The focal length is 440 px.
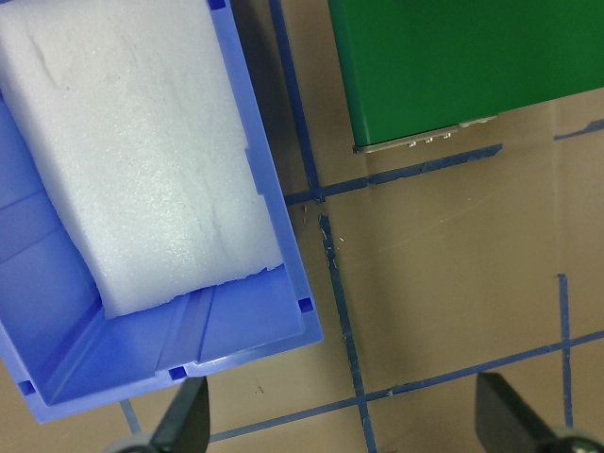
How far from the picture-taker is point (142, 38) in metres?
0.329

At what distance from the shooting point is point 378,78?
321 mm

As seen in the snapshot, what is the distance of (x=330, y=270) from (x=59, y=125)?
0.869ft

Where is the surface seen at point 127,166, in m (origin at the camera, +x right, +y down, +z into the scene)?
(-0.144, -0.048, 0.352)

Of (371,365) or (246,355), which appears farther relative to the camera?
(371,365)

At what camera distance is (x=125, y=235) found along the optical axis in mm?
366

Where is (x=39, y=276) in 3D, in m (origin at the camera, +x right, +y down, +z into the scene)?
(-0.196, 0.037, 0.319)

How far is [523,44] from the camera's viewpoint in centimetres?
32.4

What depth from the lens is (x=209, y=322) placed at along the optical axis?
0.339m

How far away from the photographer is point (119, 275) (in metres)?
0.374

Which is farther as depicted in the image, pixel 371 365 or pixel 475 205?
pixel 371 365

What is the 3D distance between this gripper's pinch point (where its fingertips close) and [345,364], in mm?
319

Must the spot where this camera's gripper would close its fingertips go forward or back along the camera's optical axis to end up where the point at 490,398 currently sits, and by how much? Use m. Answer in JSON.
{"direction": "back", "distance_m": 0.028}

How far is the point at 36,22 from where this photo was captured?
0.320m

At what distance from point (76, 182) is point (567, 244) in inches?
18.59

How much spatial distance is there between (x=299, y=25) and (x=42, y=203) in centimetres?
25.4

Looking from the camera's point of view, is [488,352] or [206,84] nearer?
[206,84]

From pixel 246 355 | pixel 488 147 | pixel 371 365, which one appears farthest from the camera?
pixel 371 365

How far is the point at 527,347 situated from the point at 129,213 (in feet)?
1.433

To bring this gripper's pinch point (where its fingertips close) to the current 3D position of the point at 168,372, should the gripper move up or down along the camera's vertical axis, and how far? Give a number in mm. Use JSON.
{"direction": "down", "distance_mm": 39}

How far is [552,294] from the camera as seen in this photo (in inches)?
18.52

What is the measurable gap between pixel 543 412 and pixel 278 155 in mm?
435

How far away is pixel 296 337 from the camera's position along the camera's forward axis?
294 mm

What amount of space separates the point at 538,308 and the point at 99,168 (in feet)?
1.496

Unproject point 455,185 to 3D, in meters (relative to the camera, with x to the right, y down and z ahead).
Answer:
(0.144, -0.039, 0.422)

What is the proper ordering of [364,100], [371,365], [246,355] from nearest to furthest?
[246,355] → [364,100] → [371,365]

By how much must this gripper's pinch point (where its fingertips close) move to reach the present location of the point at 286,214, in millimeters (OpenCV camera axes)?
(-24, -65, 107)
